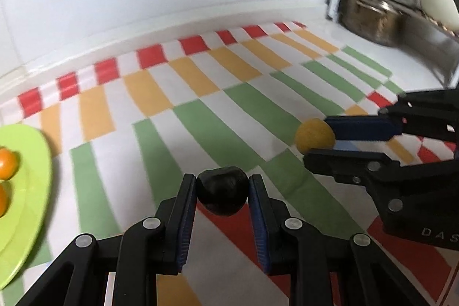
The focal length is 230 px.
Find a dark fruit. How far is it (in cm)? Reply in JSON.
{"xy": [222, 196], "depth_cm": 11.3}
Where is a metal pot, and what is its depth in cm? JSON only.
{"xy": [370, 19], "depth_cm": 43.9}
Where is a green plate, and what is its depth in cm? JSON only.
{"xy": [35, 168], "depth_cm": 16.9}
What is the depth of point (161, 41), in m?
0.351
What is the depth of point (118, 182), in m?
0.184
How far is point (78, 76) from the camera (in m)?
0.289
